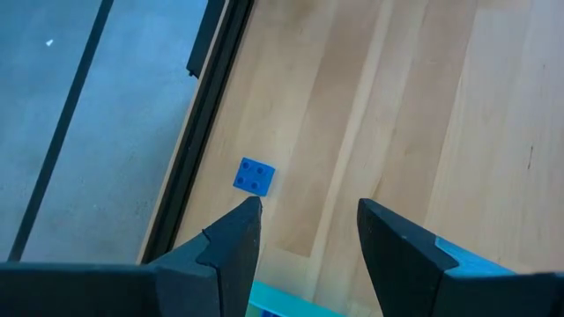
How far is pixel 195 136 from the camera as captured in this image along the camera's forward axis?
32.6 cm

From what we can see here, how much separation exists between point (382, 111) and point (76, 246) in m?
1.537

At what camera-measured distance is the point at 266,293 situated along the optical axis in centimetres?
27.3

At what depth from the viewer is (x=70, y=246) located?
1315 millimetres

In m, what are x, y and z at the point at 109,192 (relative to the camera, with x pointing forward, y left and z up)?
(1.315, 0.811, -0.143)

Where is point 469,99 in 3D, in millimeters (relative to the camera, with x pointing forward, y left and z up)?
(279, -182, 62)

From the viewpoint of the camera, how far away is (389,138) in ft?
0.948

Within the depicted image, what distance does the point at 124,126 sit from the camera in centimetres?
135.9

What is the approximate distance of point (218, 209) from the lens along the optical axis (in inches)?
12.41

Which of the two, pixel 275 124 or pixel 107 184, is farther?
pixel 107 184

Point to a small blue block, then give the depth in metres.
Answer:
[254, 176], 0.293 metres

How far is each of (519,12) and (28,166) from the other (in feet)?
6.376

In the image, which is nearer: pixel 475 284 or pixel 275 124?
pixel 475 284

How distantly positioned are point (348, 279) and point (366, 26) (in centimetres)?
26.8

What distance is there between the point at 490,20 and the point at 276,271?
0.336m

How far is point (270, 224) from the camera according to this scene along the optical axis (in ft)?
0.987

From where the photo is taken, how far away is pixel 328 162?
29.9 cm

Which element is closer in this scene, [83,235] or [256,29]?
[256,29]
